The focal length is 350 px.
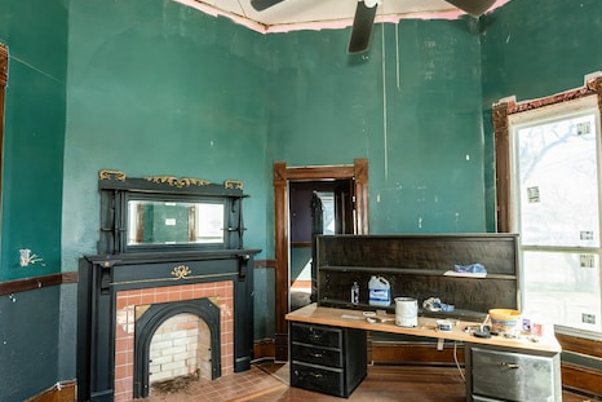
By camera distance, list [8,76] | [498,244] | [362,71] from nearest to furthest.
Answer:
[8,76] < [498,244] < [362,71]

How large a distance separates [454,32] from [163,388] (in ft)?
14.9

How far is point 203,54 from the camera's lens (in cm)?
359

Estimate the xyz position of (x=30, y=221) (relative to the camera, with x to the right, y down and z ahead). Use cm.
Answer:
(-195, 15, 251)

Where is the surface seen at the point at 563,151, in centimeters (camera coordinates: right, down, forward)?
(234, -43, 313)

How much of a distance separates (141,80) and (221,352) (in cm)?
265

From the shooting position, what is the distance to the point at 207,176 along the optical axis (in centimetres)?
350

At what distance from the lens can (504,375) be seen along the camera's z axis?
2.34 meters

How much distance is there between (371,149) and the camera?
3763 mm

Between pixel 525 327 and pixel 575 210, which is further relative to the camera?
pixel 575 210

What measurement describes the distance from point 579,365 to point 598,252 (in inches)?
38.5

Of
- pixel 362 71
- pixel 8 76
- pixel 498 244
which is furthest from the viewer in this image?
pixel 362 71

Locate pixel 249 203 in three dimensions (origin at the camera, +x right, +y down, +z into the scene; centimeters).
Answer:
(-55, 4, 376)

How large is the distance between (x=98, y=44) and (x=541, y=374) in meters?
4.22

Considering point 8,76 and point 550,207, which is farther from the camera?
point 550,207

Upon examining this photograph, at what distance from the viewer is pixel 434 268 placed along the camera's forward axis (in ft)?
10.5

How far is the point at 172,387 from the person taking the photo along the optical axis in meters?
3.10

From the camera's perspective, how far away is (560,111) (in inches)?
123

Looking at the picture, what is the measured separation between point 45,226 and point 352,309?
2.68 meters

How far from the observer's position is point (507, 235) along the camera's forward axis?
288 centimetres

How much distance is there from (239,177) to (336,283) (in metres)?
1.51

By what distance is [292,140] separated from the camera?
3896 mm

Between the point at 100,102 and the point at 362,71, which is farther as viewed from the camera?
the point at 362,71
